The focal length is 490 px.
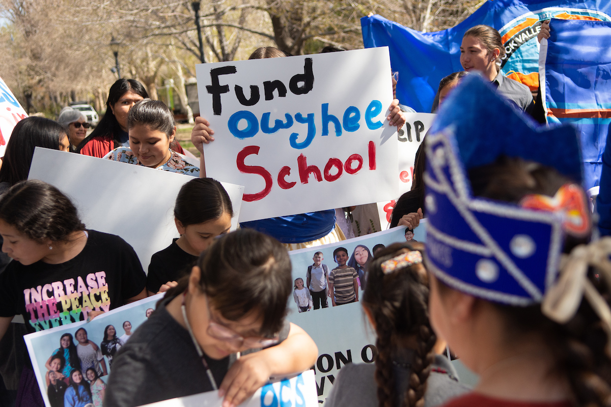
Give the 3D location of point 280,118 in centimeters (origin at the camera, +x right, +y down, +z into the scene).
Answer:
(-14, -48, 275)

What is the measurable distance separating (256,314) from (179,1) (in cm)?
1376

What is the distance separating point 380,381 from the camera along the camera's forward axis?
1278 mm

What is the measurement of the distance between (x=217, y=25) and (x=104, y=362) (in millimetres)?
12443

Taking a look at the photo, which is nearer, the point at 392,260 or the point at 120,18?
the point at 392,260

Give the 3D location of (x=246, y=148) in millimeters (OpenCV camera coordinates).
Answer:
(-323, -301, 2686)

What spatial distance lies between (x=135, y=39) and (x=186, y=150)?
12.2 meters

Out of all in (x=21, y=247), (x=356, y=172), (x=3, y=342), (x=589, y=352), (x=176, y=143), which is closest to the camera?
(x=589, y=352)

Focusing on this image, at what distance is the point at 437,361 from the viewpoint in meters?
1.34

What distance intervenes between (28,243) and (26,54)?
87.5 ft

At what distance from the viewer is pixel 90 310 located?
2.10 m

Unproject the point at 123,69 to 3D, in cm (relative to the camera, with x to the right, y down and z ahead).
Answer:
(-1121, -825, 3016)

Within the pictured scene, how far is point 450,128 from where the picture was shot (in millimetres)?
800

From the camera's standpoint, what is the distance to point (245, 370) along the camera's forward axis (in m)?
1.45

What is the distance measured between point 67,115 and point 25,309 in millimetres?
4393

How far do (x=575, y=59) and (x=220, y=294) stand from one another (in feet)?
11.9

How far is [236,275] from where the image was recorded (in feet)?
4.34

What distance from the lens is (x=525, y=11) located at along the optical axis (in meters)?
5.01

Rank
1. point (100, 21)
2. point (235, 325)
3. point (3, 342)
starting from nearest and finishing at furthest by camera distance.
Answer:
1. point (235, 325)
2. point (3, 342)
3. point (100, 21)

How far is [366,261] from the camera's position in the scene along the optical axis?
243 centimetres

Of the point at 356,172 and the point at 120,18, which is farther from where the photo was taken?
the point at 120,18

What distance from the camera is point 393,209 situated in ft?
8.69

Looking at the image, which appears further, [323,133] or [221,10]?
[221,10]
